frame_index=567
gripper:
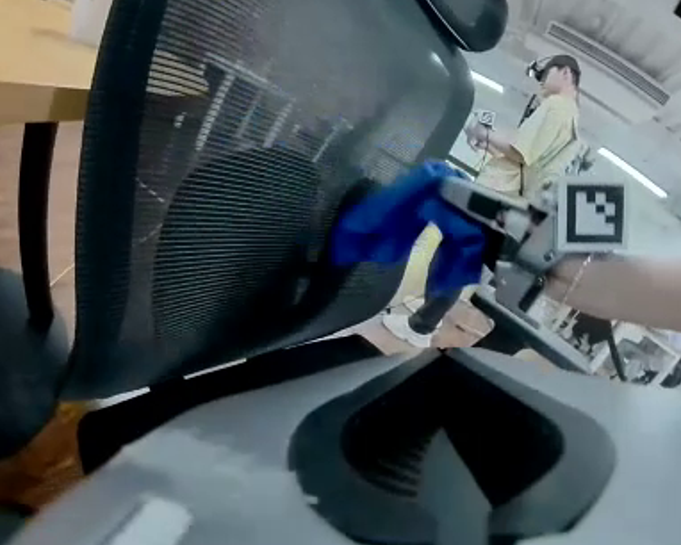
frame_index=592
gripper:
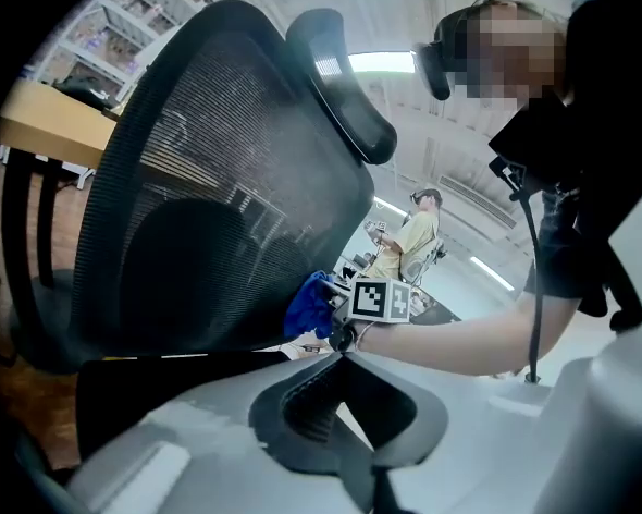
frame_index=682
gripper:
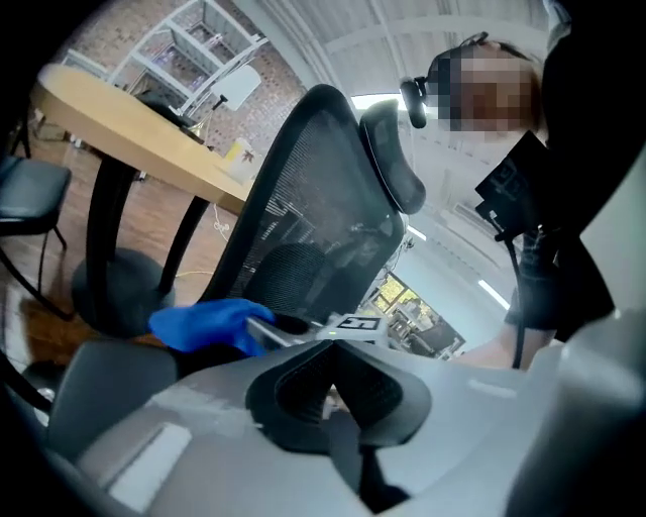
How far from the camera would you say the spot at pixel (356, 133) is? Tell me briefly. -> 258 millimetres from the camera.
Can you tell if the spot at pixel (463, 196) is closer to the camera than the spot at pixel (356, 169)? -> no
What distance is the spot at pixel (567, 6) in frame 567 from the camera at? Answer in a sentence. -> It's 1052 millimetres away.
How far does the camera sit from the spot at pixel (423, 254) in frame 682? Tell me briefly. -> 4173 millimetres from the camera.
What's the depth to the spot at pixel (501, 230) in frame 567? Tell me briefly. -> About 218 millimetres.
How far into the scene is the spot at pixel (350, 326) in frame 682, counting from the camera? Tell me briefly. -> Roughly 167 millimetres.
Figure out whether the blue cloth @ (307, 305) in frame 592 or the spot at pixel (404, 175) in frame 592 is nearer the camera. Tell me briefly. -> Should be the blue cloth @ (307, 305) in frame 592.
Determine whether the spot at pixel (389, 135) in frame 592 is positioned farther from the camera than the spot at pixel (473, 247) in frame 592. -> no
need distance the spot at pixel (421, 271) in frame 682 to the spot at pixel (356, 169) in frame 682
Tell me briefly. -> 4727 millimetres or so.
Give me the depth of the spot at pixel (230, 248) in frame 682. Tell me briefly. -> Close to 207 millimetres.
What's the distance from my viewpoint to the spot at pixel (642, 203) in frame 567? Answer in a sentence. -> It's 2425 millimetres away.
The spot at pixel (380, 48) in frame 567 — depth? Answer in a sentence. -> It's about 231 millimetres away.
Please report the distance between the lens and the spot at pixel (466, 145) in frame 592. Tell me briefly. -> About 1288 millimetres.
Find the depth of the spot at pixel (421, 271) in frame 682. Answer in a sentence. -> I'd say 4151 millimetres.
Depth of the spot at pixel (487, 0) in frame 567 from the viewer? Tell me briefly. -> 231 millimetres.
